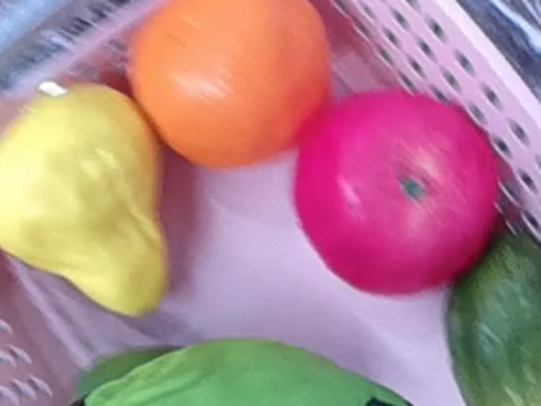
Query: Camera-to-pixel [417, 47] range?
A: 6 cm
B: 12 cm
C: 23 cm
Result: C
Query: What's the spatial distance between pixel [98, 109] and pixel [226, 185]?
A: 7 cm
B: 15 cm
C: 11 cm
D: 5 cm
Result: A
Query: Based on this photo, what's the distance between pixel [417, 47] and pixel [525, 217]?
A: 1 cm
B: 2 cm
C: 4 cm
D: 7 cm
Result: D
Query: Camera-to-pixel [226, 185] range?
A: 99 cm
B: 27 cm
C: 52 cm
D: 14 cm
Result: B
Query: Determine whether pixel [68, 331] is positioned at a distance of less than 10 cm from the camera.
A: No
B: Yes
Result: A
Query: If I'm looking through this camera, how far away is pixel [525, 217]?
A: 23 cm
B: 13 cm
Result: A
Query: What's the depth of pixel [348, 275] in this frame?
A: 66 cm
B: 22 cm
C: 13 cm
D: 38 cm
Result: B
